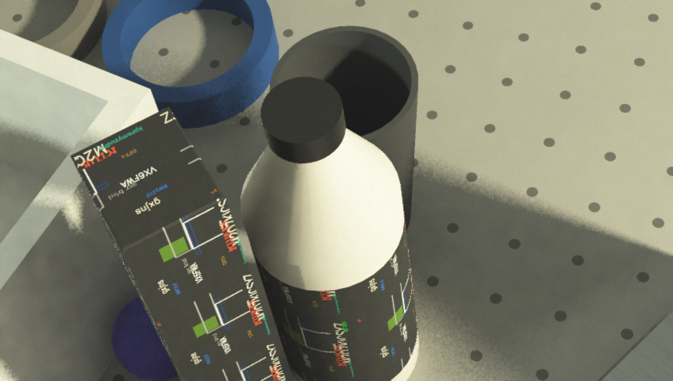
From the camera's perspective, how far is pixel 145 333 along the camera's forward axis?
602 mm

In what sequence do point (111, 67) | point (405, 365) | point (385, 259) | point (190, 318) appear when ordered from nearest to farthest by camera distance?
point (190, 318) → point (385, 259) → point (405, 365) → point (111, 67)

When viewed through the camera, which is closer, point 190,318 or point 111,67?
point 190,318

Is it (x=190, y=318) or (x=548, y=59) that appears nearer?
(x=190, y=318)

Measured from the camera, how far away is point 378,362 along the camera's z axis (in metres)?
0.58

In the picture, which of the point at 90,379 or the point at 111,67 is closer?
the point at 90,379

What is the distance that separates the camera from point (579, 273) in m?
0.64

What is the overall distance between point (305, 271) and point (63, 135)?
0.19m

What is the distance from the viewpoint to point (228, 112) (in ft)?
2.34

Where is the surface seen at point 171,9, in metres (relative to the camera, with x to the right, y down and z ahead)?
(-0.097, -0.106, 0.758)

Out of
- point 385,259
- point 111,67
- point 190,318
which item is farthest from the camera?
point 111,67

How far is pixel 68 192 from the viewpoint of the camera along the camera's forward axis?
0.55 meters

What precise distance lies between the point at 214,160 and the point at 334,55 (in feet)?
0.41

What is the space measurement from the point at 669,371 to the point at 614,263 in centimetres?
6.8

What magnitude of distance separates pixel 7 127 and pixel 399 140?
216 millimetres

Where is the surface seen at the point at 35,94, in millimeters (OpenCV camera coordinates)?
(-143, -46, 613)

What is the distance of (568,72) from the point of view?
0.71m

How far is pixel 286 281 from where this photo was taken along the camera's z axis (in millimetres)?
520

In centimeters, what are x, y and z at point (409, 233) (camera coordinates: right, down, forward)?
(3.8, 2.2, 66.4)

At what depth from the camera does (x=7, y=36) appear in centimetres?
60.6

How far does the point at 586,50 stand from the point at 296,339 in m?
0.26

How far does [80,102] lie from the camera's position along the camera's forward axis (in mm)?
595
